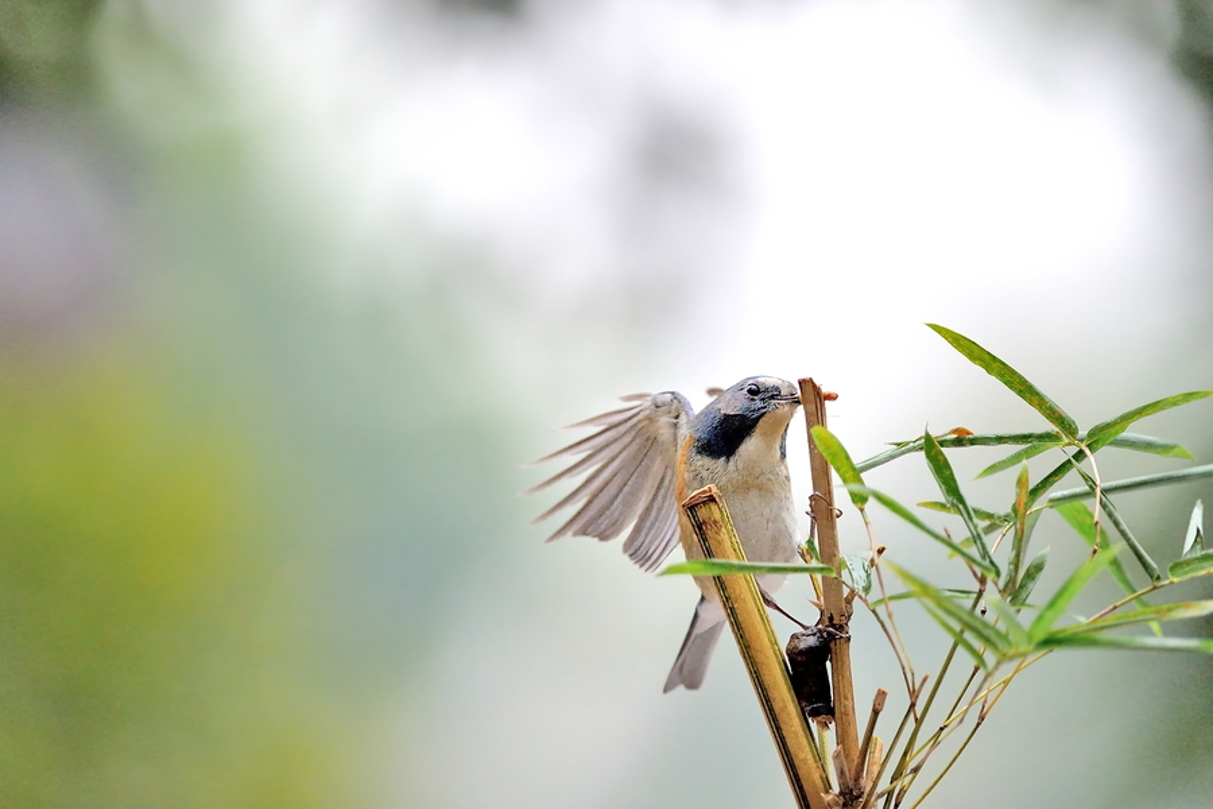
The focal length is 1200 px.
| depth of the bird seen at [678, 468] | 407 mm |
